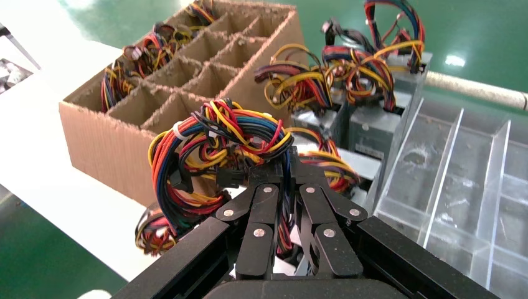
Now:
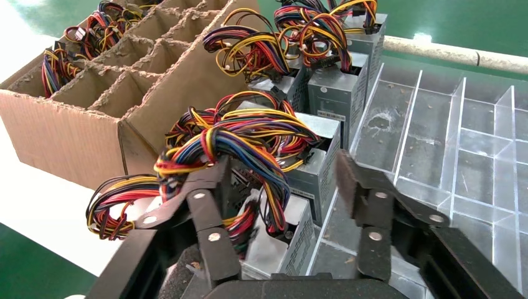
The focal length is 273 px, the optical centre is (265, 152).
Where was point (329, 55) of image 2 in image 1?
[373, 93]
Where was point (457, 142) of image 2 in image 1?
[499, 187]
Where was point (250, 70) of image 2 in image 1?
[294, 101]
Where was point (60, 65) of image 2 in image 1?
[117, 82]
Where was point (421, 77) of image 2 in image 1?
[462, 116]
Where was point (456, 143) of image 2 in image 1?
[498, 189]
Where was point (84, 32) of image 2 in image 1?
[140, 52]
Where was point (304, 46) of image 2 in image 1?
[350, 85]
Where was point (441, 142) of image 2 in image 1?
[479, 185]
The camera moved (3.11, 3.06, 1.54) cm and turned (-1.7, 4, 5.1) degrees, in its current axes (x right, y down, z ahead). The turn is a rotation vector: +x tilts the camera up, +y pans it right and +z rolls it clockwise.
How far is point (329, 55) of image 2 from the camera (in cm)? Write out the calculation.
Match in image 1: (373, 93)
Lens distortion: small
With the camera's turn undone = (373, 93) rotated by (1.7, -4, -5.1) degrees = (346, 78)
Parallax in y = 78 - 55 = 23 px
Pixels from centre = 78 - 152 = -74 px
Depth = (focal length × move down - pixels from centre × move ahead) / parallax = (273 × 3.06 - (-74) × 1.54) / 23 = (835.38 - (-113.96)) / 23 = 949.34 / 23 = 41.3 cm
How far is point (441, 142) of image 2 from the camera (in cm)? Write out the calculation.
Match in image 1: (479, 185)
Lens distortion: small
With the camera's turn undone = (479, 185) rotated by (1.7, -4, -5.1) degrees = (451, 158)
Parallax in y = 158 - 142 = 16 px
Pixels from centre = 158 - 152 = 6 px
Depth = (focal length × move down - pixels from centre × move ahead) / parallax = (273 × 3.06 - 6 × 1.54) / 16 = (835.38 - 9.24) / 16 = 826.14 / 16 = 51.6 cm
